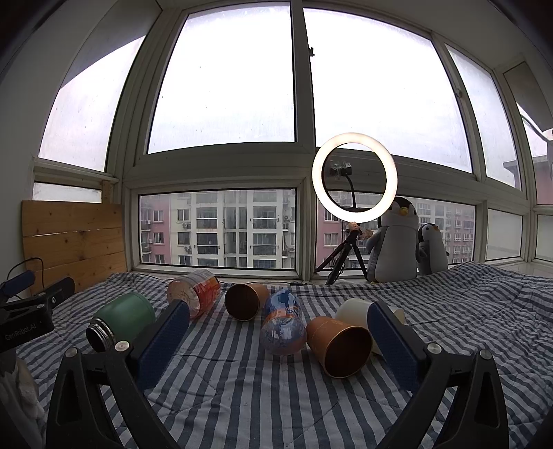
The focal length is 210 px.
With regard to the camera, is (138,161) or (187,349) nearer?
(187,349)

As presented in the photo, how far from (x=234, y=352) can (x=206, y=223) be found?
0.548 metres

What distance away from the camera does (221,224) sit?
739 millimetres

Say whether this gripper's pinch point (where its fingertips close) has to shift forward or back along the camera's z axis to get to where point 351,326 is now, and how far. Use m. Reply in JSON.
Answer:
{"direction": "forward", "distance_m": 0.094}

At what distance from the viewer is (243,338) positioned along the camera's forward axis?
0.320 metres

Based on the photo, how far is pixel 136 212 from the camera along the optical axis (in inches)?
28.41

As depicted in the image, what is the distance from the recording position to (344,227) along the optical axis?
70.8 cm

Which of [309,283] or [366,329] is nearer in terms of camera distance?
[366,329]

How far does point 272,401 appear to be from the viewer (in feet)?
0.595

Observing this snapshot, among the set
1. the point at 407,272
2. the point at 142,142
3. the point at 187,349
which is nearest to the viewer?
the point at 187,349

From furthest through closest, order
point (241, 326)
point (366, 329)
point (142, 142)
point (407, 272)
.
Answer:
1. point (142, 142)
2. point (407, 272)
3. point (241, 326)
4. point (366, 329)

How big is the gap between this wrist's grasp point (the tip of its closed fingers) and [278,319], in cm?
15.9

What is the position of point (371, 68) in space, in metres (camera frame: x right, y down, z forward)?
(0.413, -0.751, 0.641)

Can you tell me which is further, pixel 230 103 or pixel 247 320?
pixel 230 103

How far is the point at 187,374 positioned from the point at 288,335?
144 millimetres

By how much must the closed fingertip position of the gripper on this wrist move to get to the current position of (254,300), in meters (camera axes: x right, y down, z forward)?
(-0.045, 0.078, 0.265)

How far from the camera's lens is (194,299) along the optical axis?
362 mm

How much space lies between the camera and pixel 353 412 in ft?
0.503

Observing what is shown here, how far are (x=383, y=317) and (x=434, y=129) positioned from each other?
1037 millimetres

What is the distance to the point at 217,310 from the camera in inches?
16.34

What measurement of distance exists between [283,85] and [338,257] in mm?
655

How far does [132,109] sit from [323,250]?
0.981 meters

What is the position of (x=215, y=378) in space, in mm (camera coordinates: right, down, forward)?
(-76, 170, 214)

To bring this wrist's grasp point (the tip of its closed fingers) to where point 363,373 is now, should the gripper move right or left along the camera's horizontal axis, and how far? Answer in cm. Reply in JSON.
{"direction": "right", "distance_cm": 10.9}

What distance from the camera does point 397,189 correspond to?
67.0 cm

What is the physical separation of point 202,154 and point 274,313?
59.2 cm

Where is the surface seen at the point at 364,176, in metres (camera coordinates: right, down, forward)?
(0.279, -0.203, 0.625)
